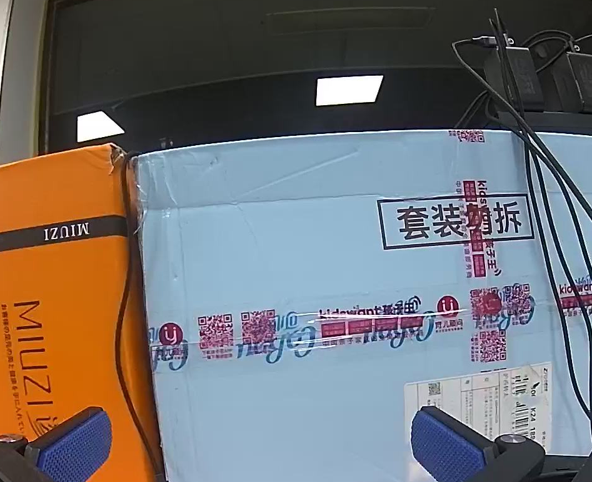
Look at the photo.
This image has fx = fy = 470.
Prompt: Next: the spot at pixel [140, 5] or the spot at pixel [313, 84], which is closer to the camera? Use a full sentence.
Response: Between the spot at pixel [140, 5] and the spot at pixel [313, 84], the one closer to the camera is the spot at pixel [140, 5].

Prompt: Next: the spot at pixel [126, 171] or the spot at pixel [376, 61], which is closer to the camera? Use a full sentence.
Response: Between the spot at pixel [126, 171] and the spot at pixel [376, 61], the one closer to the camera is the spot at pixel [126, 171].

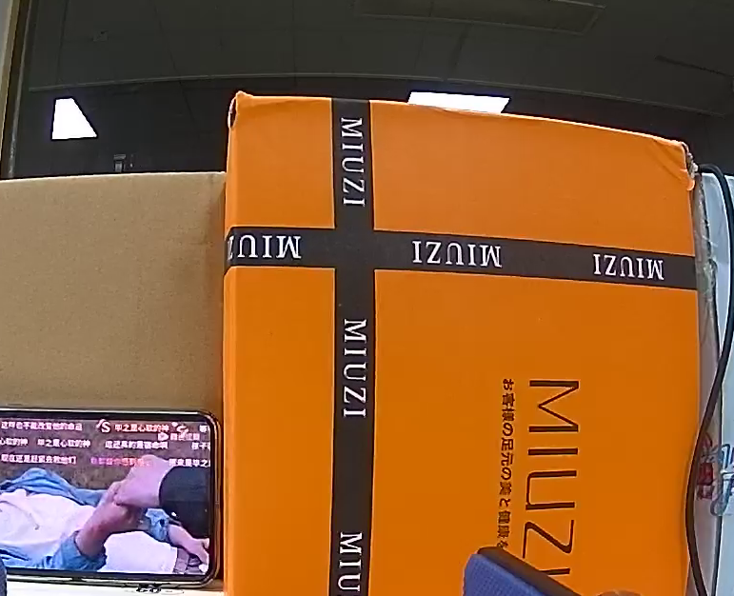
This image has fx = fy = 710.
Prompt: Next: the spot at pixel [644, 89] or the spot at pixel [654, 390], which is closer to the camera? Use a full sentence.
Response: Between the spot at pixel [644, 89] and the spot at pixel [654, 390], the one closer to the camera is the spot at pixel [654, 390].

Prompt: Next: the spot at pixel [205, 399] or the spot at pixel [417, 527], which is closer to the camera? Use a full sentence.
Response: Between the spot at pixel [205, 399] and the spot at pixel [417, 527], the one closer to the camera is the spot at pixel [417, 527].

